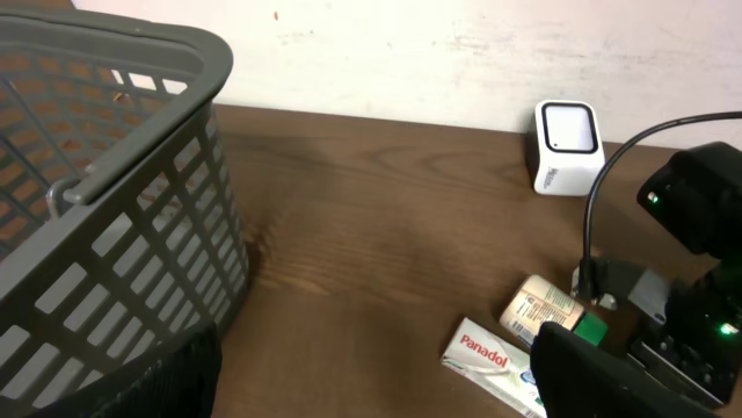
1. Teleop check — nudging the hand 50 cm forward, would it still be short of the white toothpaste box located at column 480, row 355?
No
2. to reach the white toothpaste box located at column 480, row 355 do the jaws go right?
Yes
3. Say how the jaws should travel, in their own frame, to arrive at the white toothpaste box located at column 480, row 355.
10.6 cm right, 22.1 cm down and 19.9 cm forward
